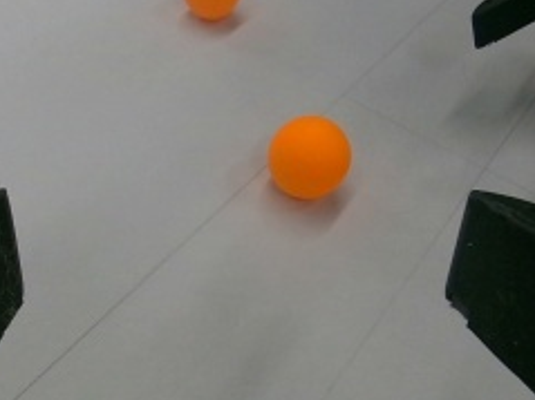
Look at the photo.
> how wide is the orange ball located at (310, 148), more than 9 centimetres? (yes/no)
No
